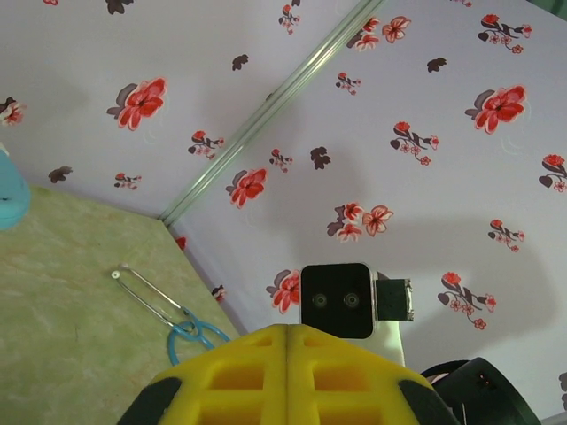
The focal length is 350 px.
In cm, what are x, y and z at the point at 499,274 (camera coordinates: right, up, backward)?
(41.0, -11.9, -65.6)

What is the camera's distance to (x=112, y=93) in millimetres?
593

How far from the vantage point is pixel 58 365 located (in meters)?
0.38

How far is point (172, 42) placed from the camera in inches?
23.74

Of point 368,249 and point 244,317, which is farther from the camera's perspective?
point 244,317

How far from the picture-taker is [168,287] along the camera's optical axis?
0.67m

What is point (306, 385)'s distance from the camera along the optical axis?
6.1 cm

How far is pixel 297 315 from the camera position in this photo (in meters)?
0.77

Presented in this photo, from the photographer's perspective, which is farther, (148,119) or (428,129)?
(428,129)

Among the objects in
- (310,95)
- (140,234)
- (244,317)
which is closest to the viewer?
(140,234)

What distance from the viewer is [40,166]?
0.60 m

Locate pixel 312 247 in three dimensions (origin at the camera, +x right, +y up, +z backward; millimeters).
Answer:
(65, -80, -790)

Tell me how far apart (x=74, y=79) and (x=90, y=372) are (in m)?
0.43

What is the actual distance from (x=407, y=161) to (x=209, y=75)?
1.496 ft

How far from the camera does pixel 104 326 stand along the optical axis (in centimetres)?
46.7

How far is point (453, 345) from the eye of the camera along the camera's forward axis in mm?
658

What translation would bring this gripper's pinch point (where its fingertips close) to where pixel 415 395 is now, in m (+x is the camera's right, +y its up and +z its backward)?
(0.021, -0.001, 0.037)

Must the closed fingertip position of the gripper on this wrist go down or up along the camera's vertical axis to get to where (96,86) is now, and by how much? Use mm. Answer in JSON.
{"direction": "up", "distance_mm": 237}

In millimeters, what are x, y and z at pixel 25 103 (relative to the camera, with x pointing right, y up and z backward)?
(-385, 163, -514)

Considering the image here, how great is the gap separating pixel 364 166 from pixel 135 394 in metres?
0.61

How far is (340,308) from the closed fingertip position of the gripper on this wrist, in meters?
0.10

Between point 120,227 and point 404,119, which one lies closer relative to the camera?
point 120,227

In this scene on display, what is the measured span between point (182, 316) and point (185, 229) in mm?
331

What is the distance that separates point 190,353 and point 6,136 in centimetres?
44.1

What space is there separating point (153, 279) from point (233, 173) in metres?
0.35

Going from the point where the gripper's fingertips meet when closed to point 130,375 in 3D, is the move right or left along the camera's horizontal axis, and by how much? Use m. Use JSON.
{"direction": "left", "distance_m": 0.195}

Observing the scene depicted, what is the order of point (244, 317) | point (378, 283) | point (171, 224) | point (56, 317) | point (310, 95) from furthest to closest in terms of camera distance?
point (171, 224)
point (310, 95)
point (244, 317)
point (56, 317)
point (378, 283)
